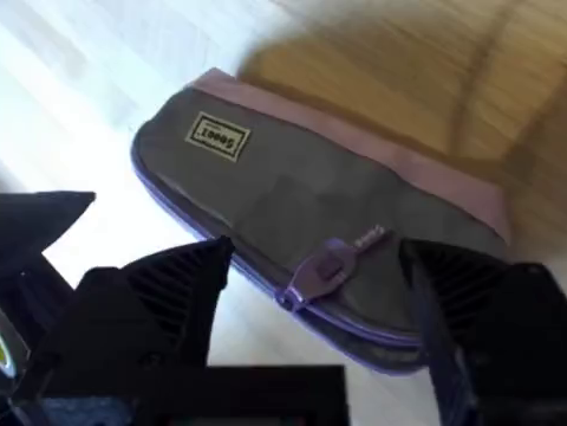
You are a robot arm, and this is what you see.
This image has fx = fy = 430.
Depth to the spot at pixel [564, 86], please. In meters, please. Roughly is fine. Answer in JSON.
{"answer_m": 0.19}
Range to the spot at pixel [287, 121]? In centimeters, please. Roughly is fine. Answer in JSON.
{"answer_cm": 25}
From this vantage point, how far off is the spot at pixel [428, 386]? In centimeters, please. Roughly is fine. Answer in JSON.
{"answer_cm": 30}
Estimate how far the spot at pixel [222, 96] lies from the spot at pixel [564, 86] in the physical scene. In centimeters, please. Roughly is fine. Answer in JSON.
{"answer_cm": 18}
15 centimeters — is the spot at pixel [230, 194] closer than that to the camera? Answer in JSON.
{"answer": false}
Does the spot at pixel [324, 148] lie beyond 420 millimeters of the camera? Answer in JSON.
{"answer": false}
